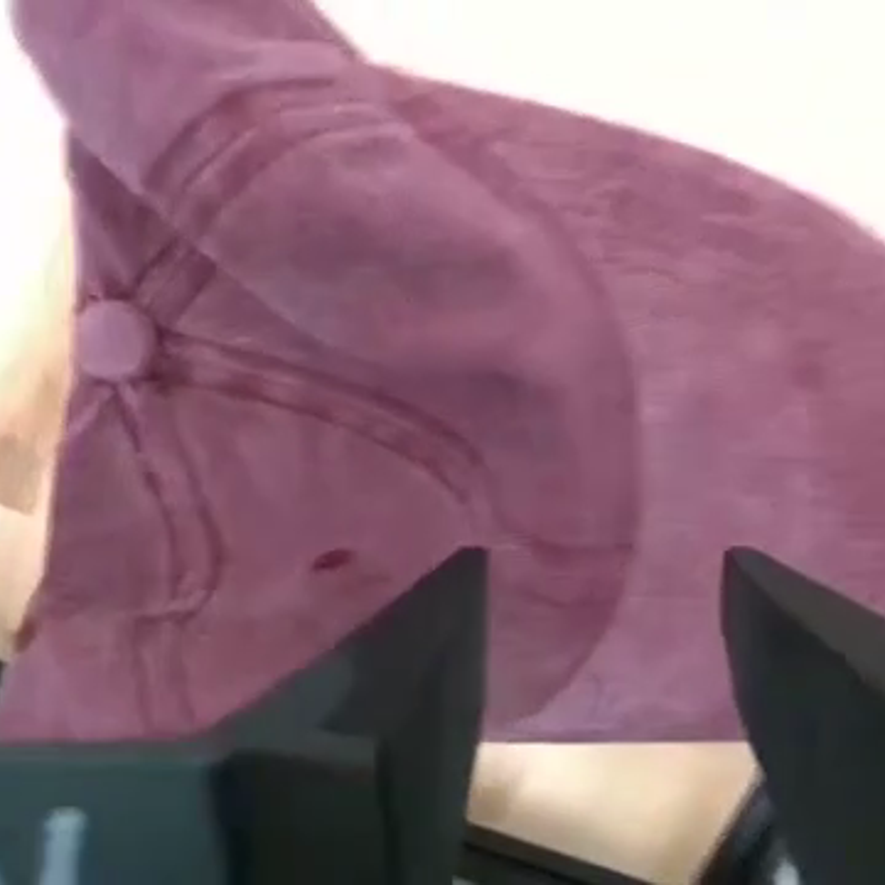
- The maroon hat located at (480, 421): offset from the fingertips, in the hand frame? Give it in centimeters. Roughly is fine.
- left: 2 cm; up: 1 cm; forward: 6 cm
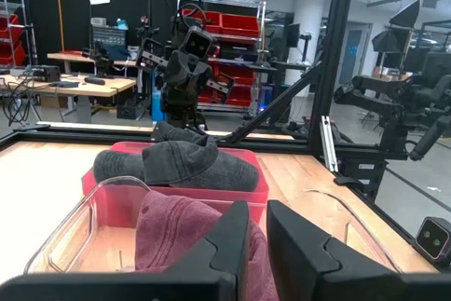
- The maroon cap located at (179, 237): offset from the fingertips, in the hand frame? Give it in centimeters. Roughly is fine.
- left: 6 cm; down: 10 cm; forward: 13 cm
